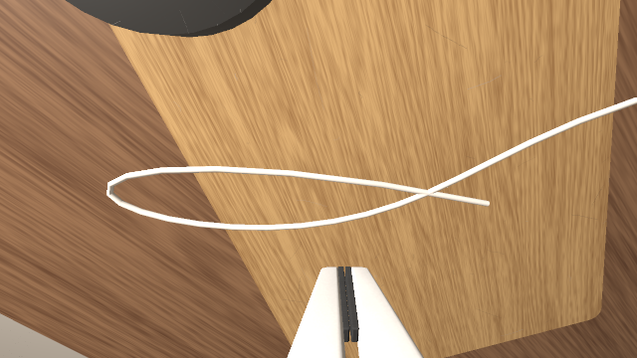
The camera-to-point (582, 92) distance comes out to 15 centimetres.
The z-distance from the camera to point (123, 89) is 15 centimetres.
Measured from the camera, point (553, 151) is 17 centimetres away.
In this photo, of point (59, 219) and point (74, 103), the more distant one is point (59, 219).
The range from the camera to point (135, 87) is 14 centimetres.
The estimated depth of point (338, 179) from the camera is 16 centimetres.
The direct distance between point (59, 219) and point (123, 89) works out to 9 centimetres.
